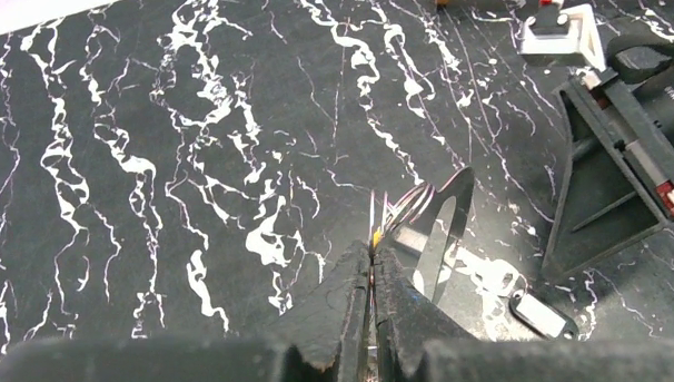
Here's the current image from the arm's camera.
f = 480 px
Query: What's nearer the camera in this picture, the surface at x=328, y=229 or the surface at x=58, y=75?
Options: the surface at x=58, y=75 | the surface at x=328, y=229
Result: the surface at x=328, y=229
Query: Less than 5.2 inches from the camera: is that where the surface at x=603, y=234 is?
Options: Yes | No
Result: No
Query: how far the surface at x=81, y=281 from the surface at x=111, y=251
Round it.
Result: 1 inch
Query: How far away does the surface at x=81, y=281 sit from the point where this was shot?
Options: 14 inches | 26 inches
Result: 14 inches
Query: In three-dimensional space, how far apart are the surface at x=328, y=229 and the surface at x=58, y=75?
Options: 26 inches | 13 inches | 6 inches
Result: 13 inches
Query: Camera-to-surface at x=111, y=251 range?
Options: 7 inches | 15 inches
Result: 15 inches
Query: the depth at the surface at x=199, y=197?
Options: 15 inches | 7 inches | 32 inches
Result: 15 inches
